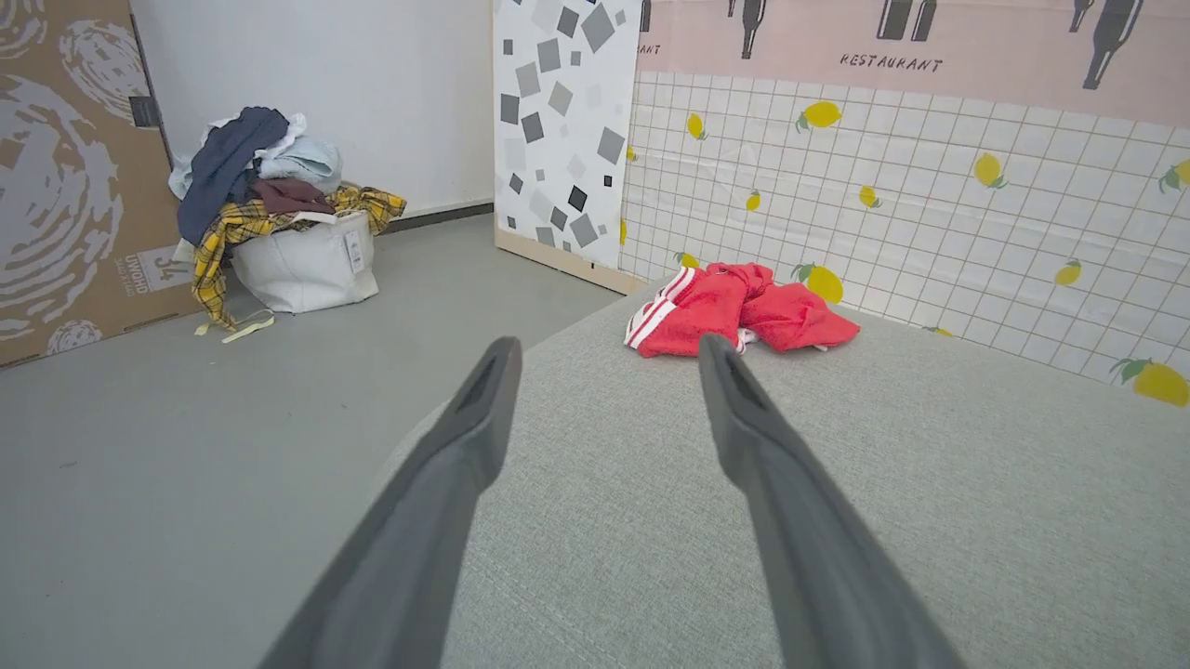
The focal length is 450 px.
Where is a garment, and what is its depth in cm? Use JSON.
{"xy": [257, 128], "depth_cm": 105.7}
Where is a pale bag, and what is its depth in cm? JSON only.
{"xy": [303, 268], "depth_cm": 115.3}
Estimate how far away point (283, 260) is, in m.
1.126
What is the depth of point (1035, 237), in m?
0.782
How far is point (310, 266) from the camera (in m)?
1.156
